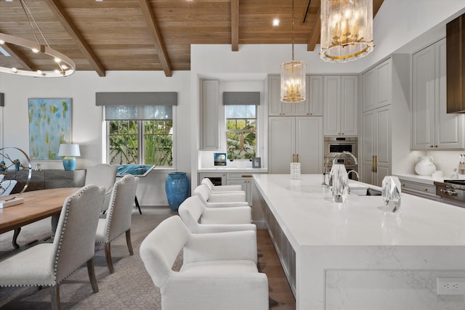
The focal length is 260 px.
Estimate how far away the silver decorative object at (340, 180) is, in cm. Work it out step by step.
Endpoints: (337, 163), (340, 202)
Actual span: about 25.6 cm
Span in pixels = sqrt((340 - 337)^2 + (202 - 163)^2) = 39 px
Distance = focal length * actual span / span in pixels = 260 * 25.6 / 39 = 170.7 cm
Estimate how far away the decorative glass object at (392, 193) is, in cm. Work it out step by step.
Endpoints: (391, 175), (391, 211)
Actual span: about 20.3 cm
Span in pixels = 211 - 175 = 36 px
Distance = focal length * actual span / span in pixels = 260 * 20.3 / 36 = 146.6 cm
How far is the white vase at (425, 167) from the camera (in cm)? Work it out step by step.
Endpoints: (414, 167), (436, 167)
Actual span: about 30.7 cm
Span in pixels = 436 - 414 = 22 px
Distance = focal length * actual span / span in pixels = 260 * 30.7 / 22 = 362.8 cm
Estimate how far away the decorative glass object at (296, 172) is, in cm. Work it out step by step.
Endpoints: (295, 162), (295, 179)
Actual span: about 20.7 cm
Span in pixels = 179 - 162 = 17 px
Distance = focal length * actual span / span in pixels = 260 * 20.7 / 17 = 316.6 cm
